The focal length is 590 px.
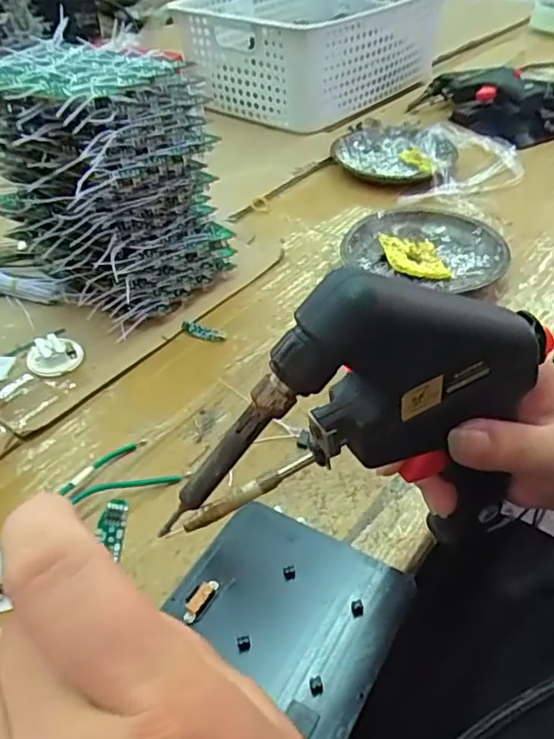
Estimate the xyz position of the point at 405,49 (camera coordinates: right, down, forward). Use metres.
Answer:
(0.182, -0.449, 0.830)

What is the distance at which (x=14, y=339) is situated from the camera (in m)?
0.482

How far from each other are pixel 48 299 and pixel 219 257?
14.8cm

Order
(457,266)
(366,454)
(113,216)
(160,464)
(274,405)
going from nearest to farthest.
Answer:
(274,405) < (366,454) < (160,464) < (113,216) < (457,266)

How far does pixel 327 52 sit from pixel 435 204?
0.836 ft

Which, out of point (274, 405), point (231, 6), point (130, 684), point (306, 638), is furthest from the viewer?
point (231, 6)

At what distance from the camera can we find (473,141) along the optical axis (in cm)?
73.8

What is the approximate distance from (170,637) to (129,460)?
0.909 ft

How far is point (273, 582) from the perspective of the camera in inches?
12.47

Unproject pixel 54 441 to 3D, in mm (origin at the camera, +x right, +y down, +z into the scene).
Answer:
(-151, 50, 413)

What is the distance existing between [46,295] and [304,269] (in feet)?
0.745

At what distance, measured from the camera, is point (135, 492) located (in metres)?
0.370

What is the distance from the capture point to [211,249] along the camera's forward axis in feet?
1.693

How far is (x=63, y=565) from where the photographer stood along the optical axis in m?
0.122

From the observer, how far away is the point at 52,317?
49.6 centimetres

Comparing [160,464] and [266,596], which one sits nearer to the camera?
[266,596]

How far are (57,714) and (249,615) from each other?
0.663ft

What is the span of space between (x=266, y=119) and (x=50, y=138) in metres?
0.470

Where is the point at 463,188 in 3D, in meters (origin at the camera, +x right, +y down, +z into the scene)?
(0.209, -0.202, 0.652)

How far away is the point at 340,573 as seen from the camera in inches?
12.58

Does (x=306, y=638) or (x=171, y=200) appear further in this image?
(x=171, y=200)

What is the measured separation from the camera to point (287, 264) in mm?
566
